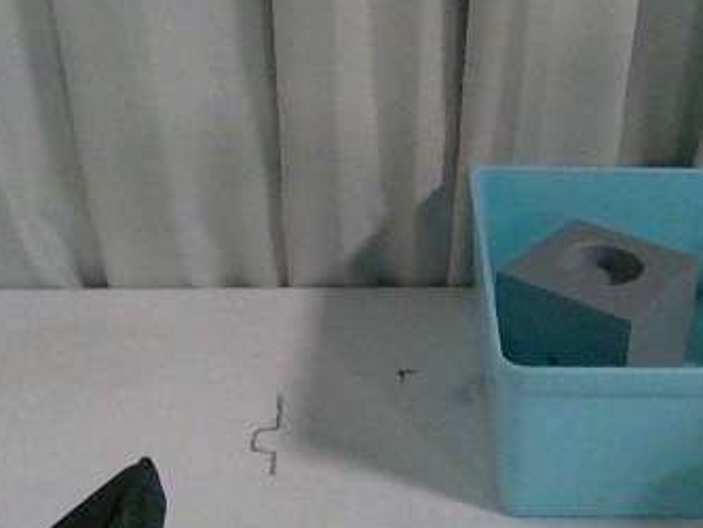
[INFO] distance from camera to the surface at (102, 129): 56 cm
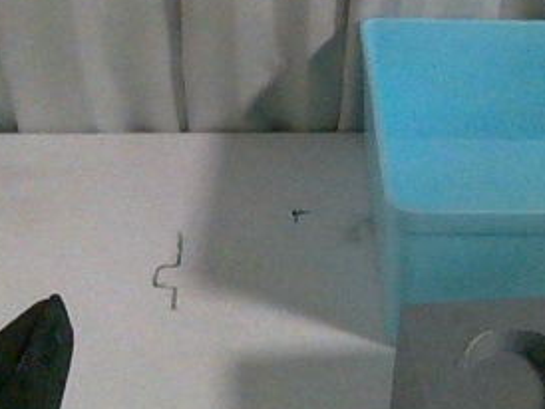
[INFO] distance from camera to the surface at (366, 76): 50 cm
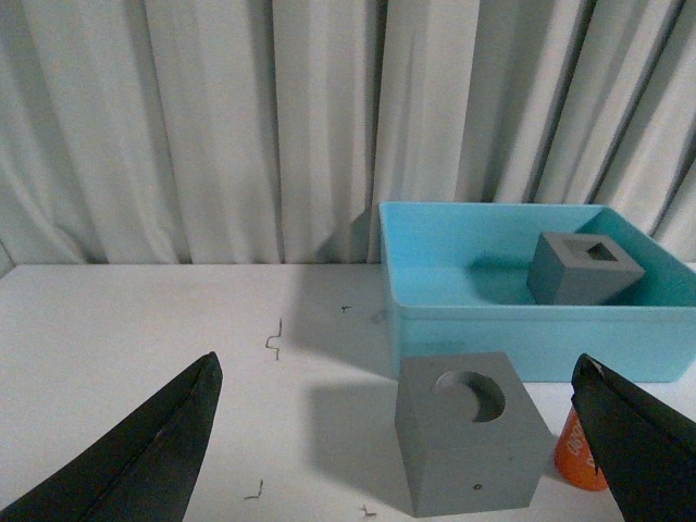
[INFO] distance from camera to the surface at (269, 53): 48 cm
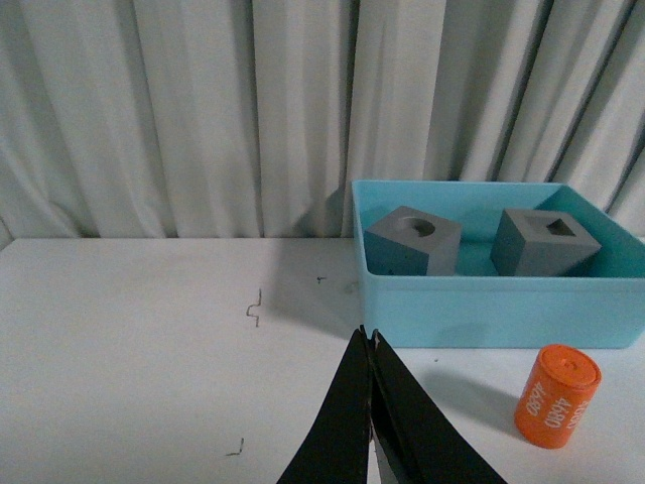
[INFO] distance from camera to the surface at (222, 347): 44 cm
